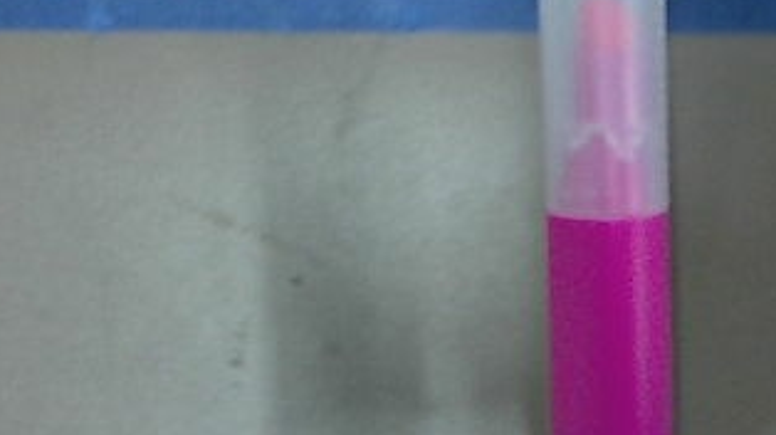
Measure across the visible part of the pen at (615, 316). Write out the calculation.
Actual size ≈ 1.5 cm
Edge pixels: (552, 318), (668, 316)
Apparent size = √((668 − 552)² + (318 − 316)²) = 116 px
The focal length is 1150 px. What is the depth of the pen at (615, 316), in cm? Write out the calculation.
Distance from the camera = focal length × actual size ÷ apparent size = 1150 × 1.5 ÷ 116 = 14.9 cm
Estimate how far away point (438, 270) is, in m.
0.179
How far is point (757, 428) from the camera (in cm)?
17.9
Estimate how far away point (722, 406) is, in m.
0.179
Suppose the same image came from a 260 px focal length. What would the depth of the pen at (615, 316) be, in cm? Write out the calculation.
Distance from the camera = focal length × actual size ÷ apparent size = 260 × 1.5 ÷ 116 = 3.4 cm
